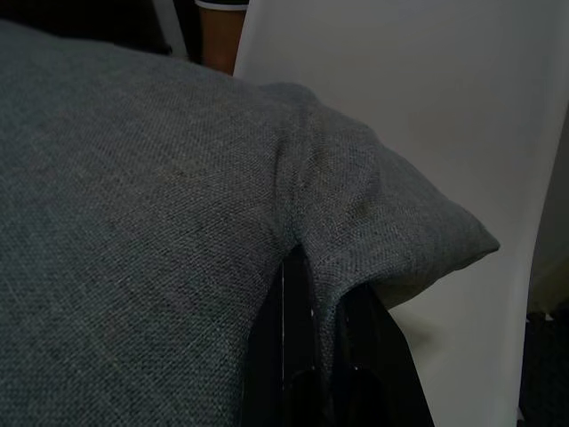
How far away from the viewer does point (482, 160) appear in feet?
1.269

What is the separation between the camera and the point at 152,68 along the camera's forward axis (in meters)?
0.128

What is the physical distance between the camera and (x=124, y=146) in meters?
0.099

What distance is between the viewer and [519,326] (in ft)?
1.240

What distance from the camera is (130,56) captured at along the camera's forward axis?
0.427 feet

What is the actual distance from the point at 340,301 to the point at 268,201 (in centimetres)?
3.7

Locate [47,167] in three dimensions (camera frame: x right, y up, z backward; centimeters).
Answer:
(-6.2, 1.0, -9.3)

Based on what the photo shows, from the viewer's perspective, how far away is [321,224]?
0.319ft

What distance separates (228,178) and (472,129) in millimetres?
364

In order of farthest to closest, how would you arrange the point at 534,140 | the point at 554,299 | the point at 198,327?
the point at 554,299 → the point at 534,140 → the point at 198,327

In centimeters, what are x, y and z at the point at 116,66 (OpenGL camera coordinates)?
(-5.9, 4.9, -12.5)

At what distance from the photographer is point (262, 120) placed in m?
0.123

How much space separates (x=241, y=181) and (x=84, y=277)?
0.045 metres

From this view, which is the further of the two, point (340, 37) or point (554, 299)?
point (554, 299)

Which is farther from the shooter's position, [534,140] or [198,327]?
[534,140]

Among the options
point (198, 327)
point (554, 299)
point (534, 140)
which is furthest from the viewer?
point (554, 299)

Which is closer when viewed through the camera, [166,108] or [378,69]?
[166,108]

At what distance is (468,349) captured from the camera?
1.254 ft

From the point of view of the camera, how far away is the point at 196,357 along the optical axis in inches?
2.87

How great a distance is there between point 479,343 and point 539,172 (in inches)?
7.58

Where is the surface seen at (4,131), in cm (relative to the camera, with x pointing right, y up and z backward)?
(-7.9, 2.1, -10.2)

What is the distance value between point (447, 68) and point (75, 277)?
1.312 feet
